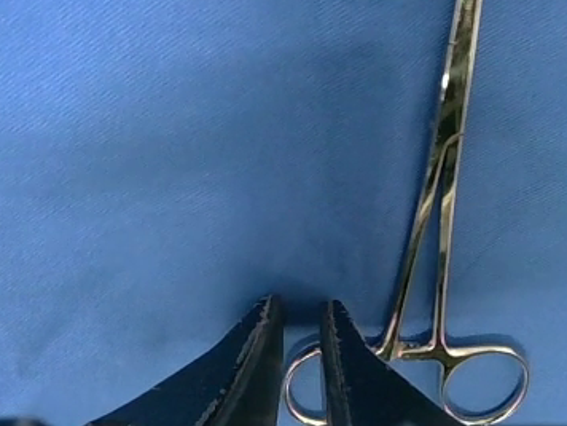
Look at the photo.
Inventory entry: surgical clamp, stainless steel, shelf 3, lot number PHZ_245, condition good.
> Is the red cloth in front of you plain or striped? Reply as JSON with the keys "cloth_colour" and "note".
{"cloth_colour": "blue", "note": "The cloth is not red; it is blue and looks plain, with no stripes."}
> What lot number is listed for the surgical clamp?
The lot number listed for the surgical clamp is PHZ_245.
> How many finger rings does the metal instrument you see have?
Two rings
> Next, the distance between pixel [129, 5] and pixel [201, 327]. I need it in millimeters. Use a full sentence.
Measured point to point, pixel [129, 5] and pixel [201, 327] are 75 millimetres apart.
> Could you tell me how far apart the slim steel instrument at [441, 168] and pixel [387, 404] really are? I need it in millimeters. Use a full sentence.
The direct distance between the slim steel instrument at [441, 168] and pixel [387, 404] works out to 63 millimetres.
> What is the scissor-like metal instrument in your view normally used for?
It is normally used for clamping or gripping things, such as tissue or a needle during surgery.
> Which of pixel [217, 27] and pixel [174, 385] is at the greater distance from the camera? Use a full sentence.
Given pixel [217, 27] and pixel [174, 385], the farther one from the lens is pixel [217, 27].
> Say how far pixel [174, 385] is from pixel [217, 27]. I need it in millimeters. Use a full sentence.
The distance separating pixel [174, 385] and pixel [217, 27] is roughly 64 millimetres.
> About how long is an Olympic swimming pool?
50 metres
